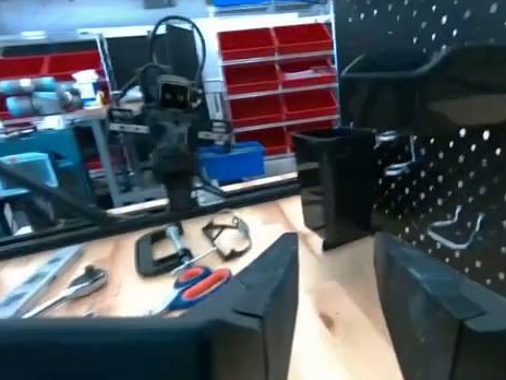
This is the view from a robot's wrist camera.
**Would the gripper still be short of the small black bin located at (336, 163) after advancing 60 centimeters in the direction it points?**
No

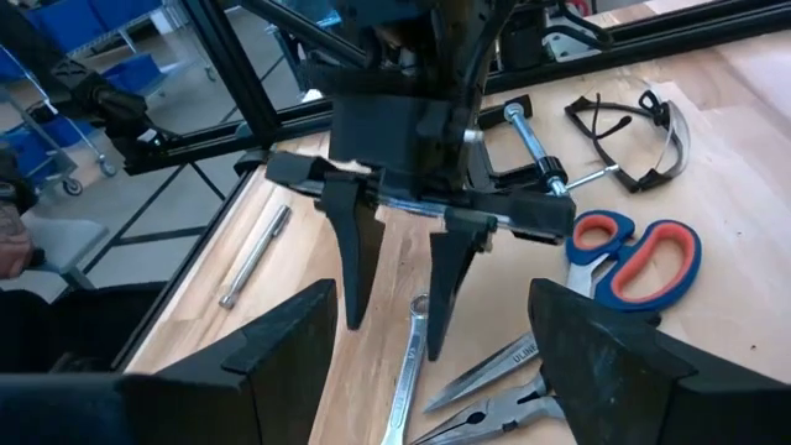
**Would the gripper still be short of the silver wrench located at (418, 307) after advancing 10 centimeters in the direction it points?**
Yes

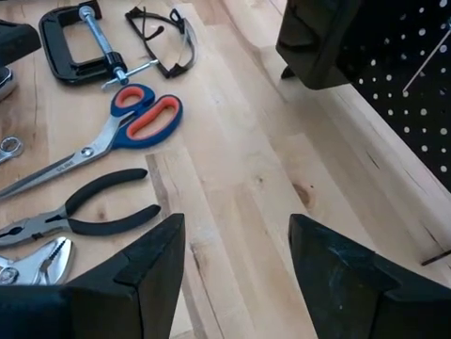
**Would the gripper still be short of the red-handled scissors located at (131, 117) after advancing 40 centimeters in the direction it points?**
No

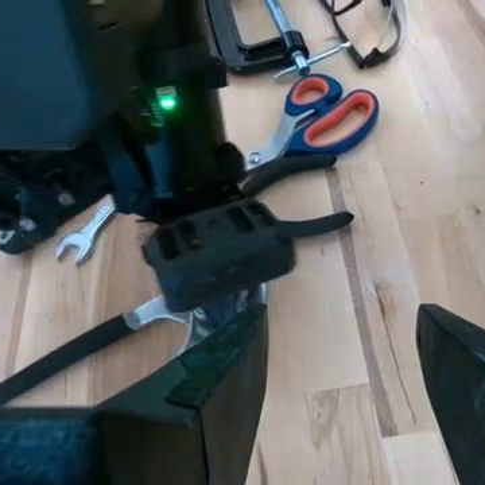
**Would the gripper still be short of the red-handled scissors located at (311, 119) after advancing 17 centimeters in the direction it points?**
Yes

